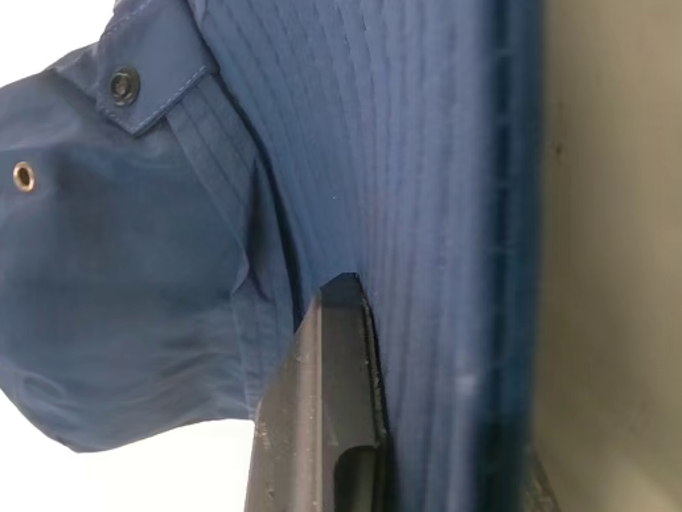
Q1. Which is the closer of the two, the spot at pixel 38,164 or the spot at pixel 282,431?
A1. spot at pixel 282,431

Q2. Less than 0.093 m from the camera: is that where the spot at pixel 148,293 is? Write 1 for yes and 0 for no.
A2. 0

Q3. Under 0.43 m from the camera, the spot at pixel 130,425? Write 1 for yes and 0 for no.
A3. 1

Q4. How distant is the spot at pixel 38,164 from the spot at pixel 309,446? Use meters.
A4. 0.120

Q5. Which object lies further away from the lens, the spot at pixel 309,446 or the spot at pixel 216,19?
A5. spot at pixel 216,19

